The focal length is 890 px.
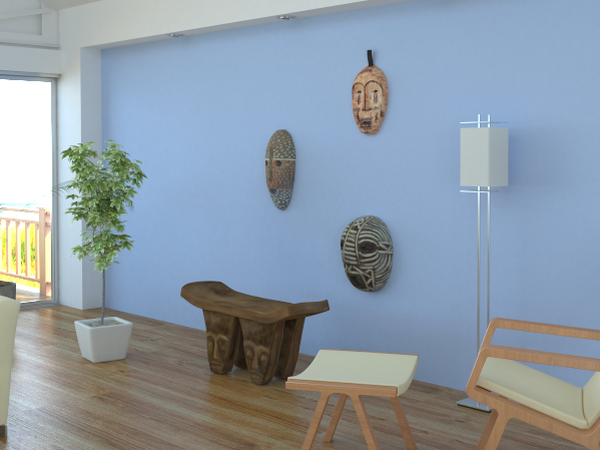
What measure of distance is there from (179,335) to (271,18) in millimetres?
2371

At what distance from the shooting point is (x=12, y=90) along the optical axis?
739 cm

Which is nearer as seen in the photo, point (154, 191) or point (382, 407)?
point (382, 407)

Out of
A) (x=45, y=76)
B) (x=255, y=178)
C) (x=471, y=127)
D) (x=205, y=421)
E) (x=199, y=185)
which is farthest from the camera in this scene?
(x=45, y=76)

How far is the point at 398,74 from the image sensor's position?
17.0ft

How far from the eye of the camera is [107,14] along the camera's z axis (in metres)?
7.01

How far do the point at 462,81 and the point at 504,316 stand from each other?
50.8 inches

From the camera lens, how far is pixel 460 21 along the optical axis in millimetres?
4854

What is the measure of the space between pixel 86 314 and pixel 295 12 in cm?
324

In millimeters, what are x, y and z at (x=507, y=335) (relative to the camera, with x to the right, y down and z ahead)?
(1101, 583, 4774)

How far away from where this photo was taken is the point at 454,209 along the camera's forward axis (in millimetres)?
4964

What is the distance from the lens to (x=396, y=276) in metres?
5.30

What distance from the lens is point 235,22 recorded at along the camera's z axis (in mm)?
5923

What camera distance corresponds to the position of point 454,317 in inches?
197

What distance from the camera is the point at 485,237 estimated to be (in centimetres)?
483

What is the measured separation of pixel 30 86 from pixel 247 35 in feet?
7.80

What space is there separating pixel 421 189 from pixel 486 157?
0.68 m

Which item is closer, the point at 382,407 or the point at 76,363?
the point at 382,407

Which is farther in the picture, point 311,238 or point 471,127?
point 311,238

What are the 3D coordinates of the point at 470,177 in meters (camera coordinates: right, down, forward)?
(0.88, -0.24, 4.57)

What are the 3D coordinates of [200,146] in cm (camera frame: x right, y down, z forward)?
(-74, -58, 656)

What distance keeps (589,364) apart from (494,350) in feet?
1.10

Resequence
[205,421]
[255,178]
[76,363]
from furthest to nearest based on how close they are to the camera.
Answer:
[255,178] → [76,363] → [205,421]
